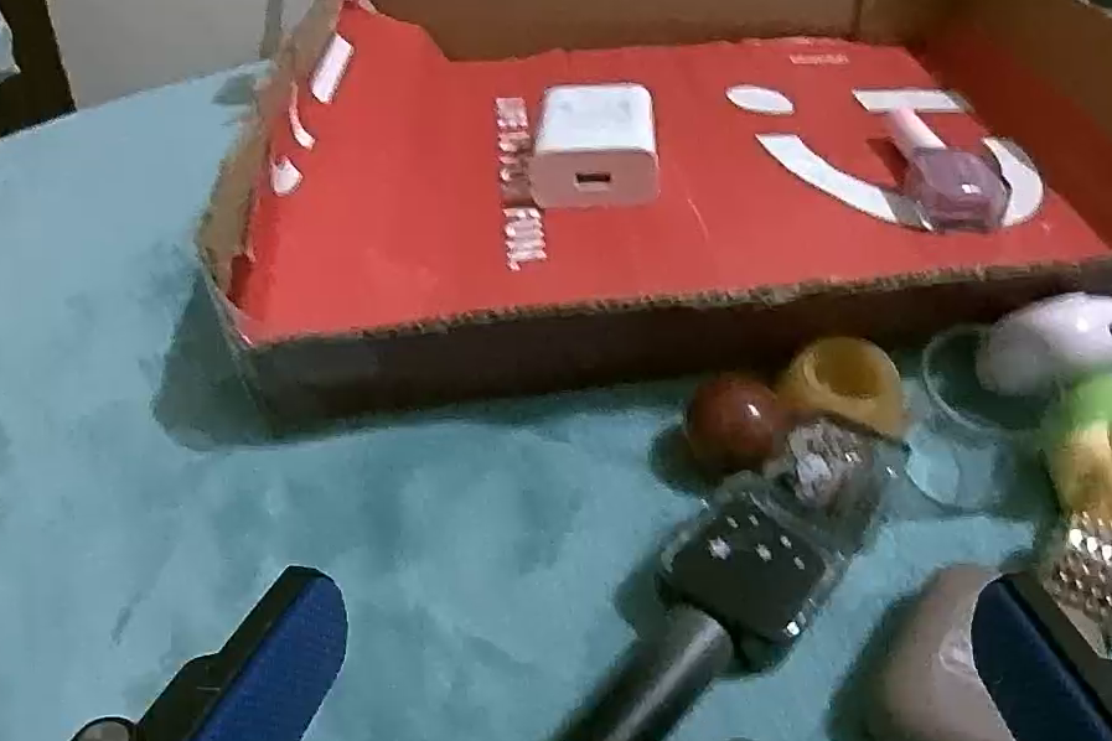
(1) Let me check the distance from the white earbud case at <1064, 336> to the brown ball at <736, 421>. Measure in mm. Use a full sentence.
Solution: A straight line from the white earbud case at <1064, 336> to the brown ball at <736, 421> would be 93 mm long.
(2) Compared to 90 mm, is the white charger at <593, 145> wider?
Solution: No.
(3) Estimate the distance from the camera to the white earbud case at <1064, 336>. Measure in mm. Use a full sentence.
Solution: The camera sees the white earbud case at <1064, 336> at a depth of 185 mm.
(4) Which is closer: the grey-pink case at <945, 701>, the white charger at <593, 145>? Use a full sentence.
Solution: When the grey-pink case at <945, 701> and the white charger at <593, 145> are compared by distance to the camera, the closer is the grey-pink case.
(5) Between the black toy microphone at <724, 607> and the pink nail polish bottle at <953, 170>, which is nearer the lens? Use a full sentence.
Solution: Of the two, the pink nail polish bottle at <953, 170> and the black toy microphone at <724, 607>, the one nearest the camera is the black toy microphone.
